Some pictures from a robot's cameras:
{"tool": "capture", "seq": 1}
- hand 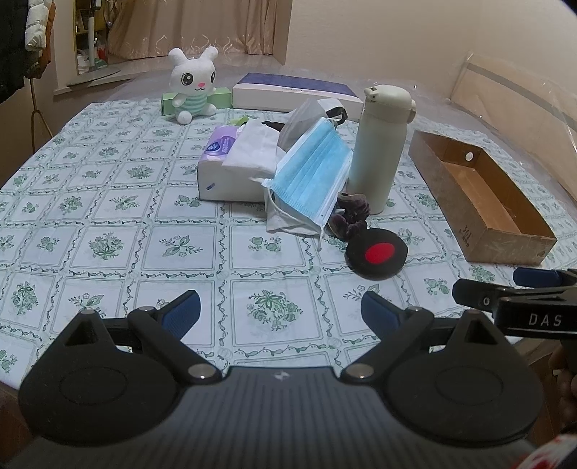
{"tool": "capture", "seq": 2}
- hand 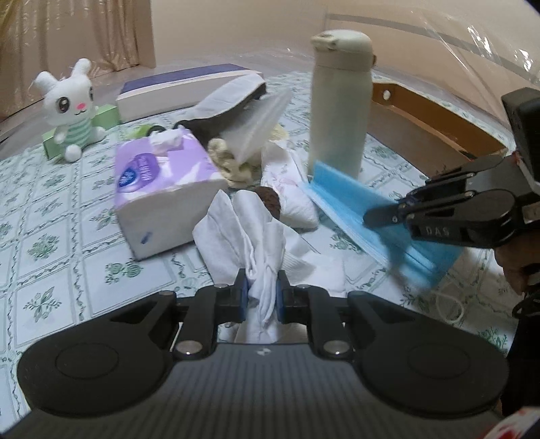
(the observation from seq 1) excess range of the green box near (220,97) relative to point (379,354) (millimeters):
572
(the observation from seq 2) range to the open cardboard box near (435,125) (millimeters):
444
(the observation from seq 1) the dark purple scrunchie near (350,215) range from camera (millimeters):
329
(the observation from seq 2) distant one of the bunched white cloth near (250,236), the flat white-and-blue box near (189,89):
flat white-and-blue box
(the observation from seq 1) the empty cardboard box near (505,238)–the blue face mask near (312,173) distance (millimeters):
299
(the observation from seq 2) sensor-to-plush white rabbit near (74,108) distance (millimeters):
319
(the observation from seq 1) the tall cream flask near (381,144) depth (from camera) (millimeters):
311
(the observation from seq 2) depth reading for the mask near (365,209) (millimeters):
227
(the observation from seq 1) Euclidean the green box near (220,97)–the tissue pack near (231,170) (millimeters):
437
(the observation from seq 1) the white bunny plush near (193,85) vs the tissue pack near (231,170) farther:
white bunny plush
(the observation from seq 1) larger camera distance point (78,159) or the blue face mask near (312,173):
point (78,159)
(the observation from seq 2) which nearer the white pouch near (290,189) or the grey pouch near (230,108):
white pouch
